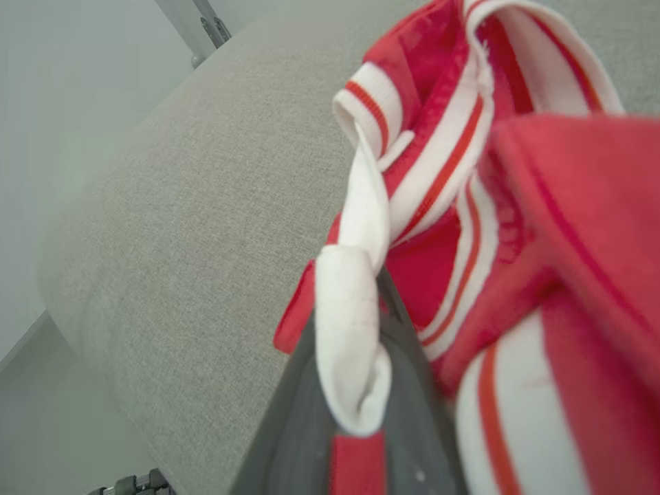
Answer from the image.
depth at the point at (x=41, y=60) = 67 cm
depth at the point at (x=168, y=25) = 80 cm
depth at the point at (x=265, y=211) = 25 cm
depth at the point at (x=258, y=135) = 32 cm
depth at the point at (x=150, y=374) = 23 cm
